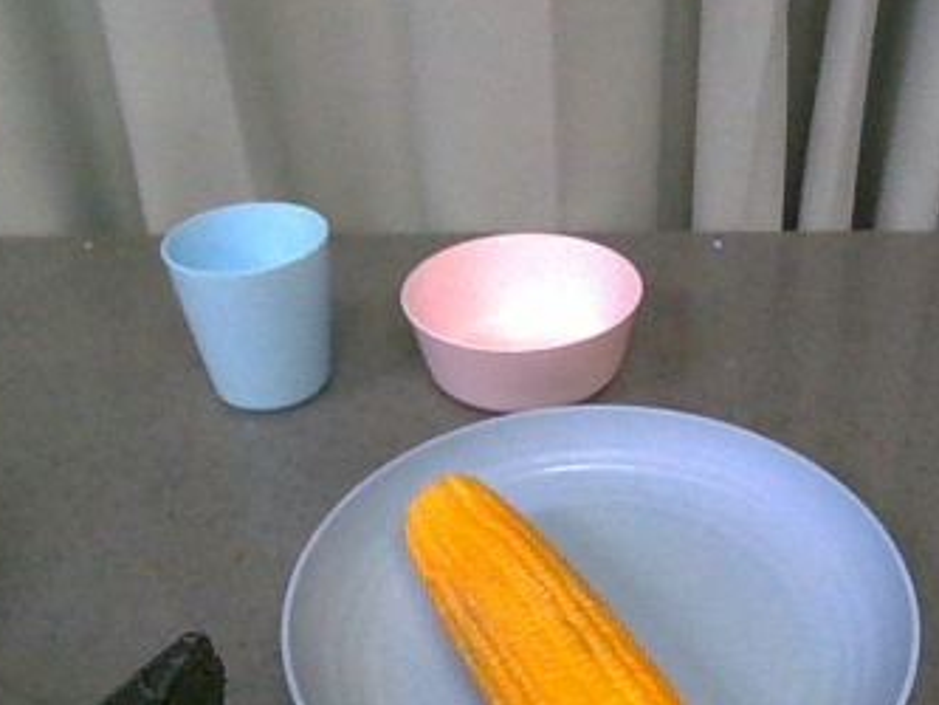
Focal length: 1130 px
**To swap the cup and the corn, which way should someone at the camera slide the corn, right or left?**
Left

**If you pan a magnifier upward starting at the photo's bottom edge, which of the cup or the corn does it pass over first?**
The corn

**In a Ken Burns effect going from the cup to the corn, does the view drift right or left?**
Right

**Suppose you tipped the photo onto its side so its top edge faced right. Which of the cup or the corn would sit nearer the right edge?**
The cup

